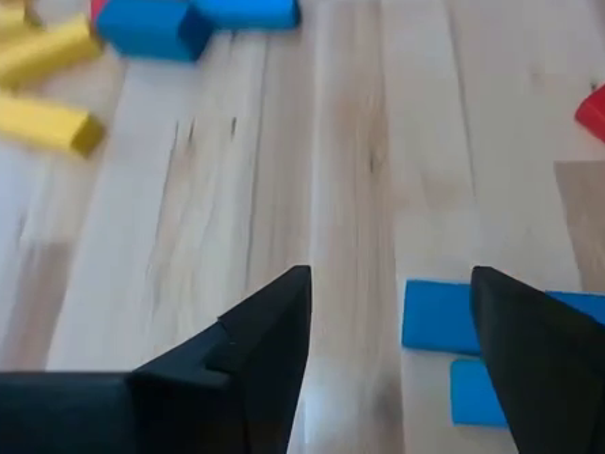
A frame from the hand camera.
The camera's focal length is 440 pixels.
1. If the blue block located at (x=154, y=26) were spun around to face directly toward the yellow block located at (x=55, y=127), which side of the picture would it be facing, left or right?
Left.
2. If I drag the blue block located at (x=154, y=26) straight toward the yellow block located at (x=55, y=127), which way does it move in the image, left or right?
Left.
